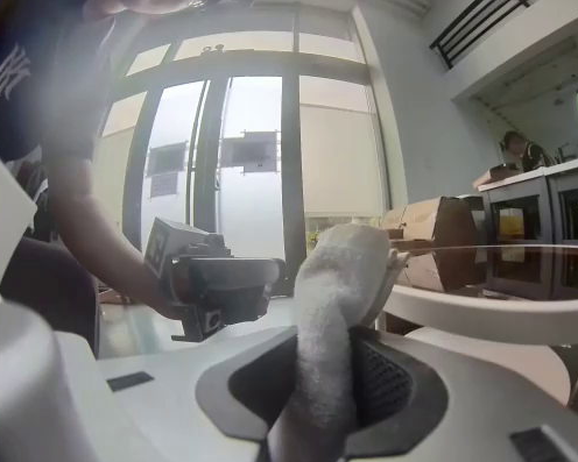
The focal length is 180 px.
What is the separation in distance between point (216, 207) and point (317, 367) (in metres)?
1.669

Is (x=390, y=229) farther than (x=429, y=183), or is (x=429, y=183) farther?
(x=429, y=183)

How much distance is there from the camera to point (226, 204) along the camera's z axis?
1591mm

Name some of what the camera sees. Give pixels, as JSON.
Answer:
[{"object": "cloth", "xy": [330, 328]}]

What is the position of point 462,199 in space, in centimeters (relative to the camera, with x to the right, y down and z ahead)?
(89.6, -18.4, 65.0)

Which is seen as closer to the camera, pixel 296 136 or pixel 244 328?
pixel 244 328

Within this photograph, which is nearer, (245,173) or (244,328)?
(244,328)

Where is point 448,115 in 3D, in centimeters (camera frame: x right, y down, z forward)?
(193.8, -154.7, 145.9)

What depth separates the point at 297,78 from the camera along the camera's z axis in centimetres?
167.2

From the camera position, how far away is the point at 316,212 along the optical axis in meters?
1.656

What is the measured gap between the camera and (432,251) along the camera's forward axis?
19.22 inches

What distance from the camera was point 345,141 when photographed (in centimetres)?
172.6

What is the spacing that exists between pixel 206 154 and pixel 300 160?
0.882 metres

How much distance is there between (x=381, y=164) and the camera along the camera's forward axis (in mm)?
1675

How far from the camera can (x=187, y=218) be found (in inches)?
60.10

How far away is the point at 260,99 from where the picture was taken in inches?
66.14

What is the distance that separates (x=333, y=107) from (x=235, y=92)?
109.6 cm

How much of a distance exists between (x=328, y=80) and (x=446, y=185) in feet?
6.204
